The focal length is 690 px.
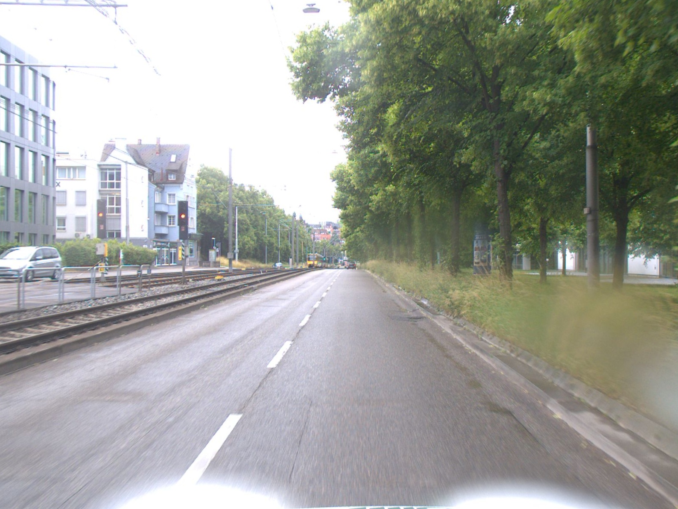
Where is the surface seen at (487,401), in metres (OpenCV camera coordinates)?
(1.68, 1.58, 7.73)

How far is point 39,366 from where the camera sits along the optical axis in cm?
938

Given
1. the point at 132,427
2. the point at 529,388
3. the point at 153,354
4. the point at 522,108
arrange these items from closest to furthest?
1. the point at 132,427
2. the point at 529,388
3. the point at 153,354
4. the point at 522,108

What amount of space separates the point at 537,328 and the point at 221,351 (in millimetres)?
4992

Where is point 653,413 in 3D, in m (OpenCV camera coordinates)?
(2.67, 1.29, 5.77)

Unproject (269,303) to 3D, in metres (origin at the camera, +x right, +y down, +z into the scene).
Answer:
(-2.32, 1.55, 23.07)

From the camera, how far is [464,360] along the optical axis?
10.8 metres

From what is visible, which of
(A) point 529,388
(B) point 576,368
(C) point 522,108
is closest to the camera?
(B) point 576,368

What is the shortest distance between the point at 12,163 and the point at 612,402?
200 ft

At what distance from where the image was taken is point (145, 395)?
781 cm

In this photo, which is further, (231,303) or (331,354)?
(231,303)

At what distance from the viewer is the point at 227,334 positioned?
13.8m

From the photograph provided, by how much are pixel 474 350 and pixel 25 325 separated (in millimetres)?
9042

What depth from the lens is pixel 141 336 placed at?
13.3 m

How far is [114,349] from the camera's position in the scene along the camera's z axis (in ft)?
37.1

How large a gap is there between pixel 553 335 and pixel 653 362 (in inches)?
115

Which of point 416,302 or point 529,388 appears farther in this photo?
point 416,302

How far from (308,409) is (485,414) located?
1.85 metres

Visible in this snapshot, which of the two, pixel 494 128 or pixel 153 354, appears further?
pixel 494 128

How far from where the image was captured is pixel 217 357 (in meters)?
10.7

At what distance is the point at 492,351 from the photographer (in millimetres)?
10717

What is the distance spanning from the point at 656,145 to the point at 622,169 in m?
7.16

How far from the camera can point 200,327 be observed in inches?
588
